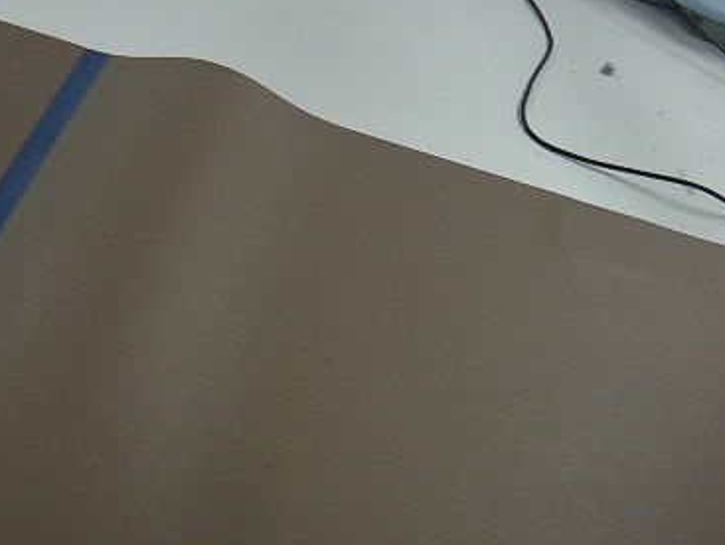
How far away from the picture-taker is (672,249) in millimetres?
386

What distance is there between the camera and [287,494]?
0.27 metres

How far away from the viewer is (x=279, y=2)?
0.62m

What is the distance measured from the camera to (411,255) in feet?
1.14

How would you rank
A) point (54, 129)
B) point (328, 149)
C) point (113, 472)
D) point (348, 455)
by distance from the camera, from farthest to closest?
point (328, 149) → point (54, 129) → point (348, 455) → point (113, 472)

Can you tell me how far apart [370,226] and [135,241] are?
8.8cm

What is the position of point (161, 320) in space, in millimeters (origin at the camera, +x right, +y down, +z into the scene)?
(-65, 16, 302)

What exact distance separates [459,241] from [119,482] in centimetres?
15.9

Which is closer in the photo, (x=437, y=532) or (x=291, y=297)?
(x=437, y=532)

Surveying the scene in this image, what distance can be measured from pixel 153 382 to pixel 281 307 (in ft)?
0.17

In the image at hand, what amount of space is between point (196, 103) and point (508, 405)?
0.562ft

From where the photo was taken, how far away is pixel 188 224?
331 mm

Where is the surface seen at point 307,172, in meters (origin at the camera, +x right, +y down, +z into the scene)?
(-0.022, -0.039, 0.362)

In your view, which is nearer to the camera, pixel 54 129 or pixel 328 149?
pixel 54 129

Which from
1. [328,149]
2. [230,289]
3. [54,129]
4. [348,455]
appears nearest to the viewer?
[348,455]

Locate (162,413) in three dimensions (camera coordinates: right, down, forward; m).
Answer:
(-0.060, 0.043, 0.281)

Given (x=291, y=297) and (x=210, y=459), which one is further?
(x=291, y=297)

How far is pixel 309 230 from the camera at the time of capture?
13.49 inches

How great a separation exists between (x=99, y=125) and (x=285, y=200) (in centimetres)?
7.5

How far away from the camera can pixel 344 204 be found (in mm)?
356

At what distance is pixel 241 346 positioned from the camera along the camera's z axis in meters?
0.30

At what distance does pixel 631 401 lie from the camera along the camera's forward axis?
1.077ft

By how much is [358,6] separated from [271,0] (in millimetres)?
61
